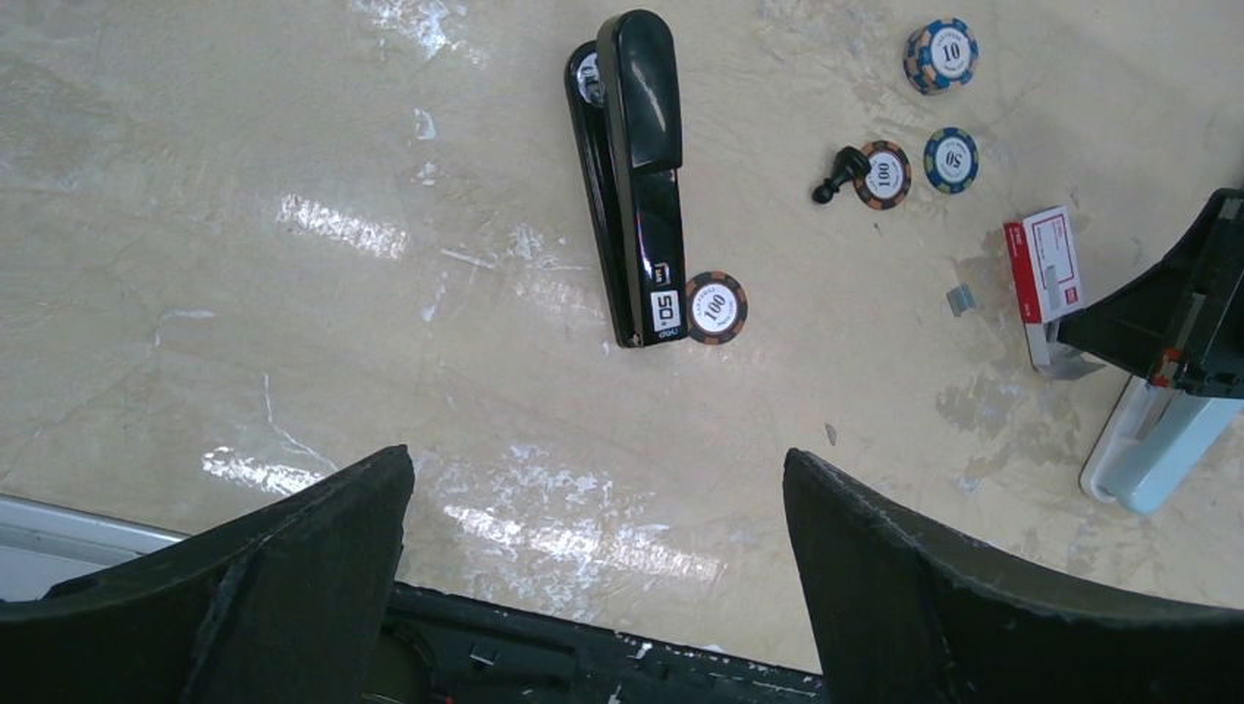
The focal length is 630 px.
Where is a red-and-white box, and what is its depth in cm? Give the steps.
Position in the image: (1043, 263)
Edges: (1035, 215), (1055, 318)
Size in pixels = √((1055 - 1035)² + (318 - 215)²) = 105 px
Actual size ≈ 6.7 cm
Depth = focal length · actual size / size in pixels = 630 · 6.7 / 105 = 40.2 cm
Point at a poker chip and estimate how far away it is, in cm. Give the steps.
Position in the image: (715, 292)
Edges: (717, 272), (717, 343)
Size in pixels = 343 - 272 = 71 px
Actual size ≈ 3.9 cm
Depth = focal length · actual size / size in pixels = 630 · 3.9 / 71 = 34.6 cm
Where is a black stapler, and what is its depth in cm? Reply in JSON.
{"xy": [619, 69], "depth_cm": 25.3}
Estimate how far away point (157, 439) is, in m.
0.272
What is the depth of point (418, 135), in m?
0.294
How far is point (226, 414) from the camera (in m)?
0.279
